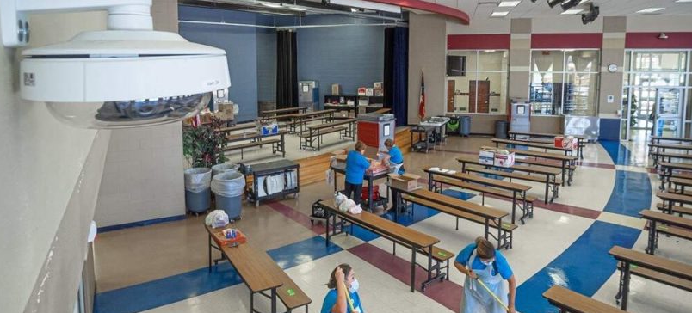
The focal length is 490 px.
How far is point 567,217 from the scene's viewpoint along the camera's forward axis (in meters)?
9.04

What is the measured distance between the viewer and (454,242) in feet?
25.6

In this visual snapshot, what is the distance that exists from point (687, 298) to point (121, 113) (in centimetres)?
706

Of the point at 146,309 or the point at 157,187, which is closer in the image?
the point at 146,309

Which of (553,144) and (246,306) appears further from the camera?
(553,144)

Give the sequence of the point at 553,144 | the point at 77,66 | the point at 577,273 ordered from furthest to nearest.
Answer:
the point at 553,144, the point at 577,273, the point at 77,66

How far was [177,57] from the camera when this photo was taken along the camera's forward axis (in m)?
1.00

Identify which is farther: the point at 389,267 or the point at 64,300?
the point at 389,267

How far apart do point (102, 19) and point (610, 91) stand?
59.9 ft

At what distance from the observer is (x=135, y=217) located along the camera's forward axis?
8466 mm

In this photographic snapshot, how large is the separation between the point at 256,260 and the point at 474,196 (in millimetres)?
5971

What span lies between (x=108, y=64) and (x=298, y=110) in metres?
18.5

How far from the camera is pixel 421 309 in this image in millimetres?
5730

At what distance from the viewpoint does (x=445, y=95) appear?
58.5 feet

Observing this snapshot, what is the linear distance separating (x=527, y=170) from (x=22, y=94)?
9.91m

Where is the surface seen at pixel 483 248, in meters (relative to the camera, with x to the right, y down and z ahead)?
(1.27, 0.86, 4.63)

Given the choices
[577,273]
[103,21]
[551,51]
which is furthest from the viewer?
[551,51]

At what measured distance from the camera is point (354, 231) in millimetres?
8247

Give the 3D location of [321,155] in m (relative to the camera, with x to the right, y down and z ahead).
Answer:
(-0.62, -0.03, 12.24)

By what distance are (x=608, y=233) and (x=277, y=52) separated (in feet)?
48.7

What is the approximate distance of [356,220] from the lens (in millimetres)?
7058

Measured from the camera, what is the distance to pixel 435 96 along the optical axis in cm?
1742

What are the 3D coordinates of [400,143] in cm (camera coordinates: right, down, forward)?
(171, -42, 1556)
